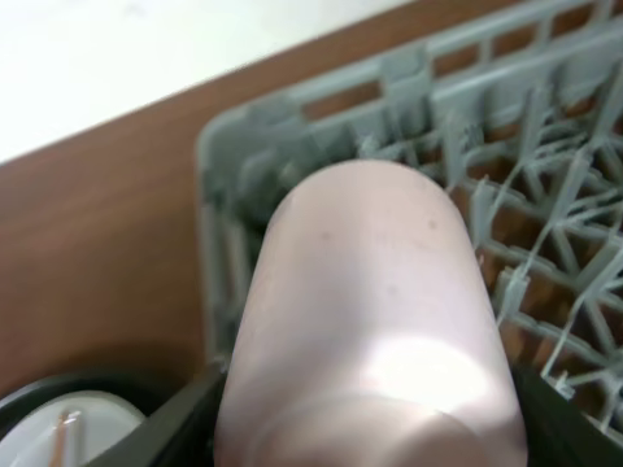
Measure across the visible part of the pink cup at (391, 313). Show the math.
Actual size ≈ 5.6 cm
Opposite edges: (244, 313), (492, 313)
Size in the image = 492 - 244 = 248 px
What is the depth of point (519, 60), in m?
0.30
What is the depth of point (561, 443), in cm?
6.9
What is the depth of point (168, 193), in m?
0.42
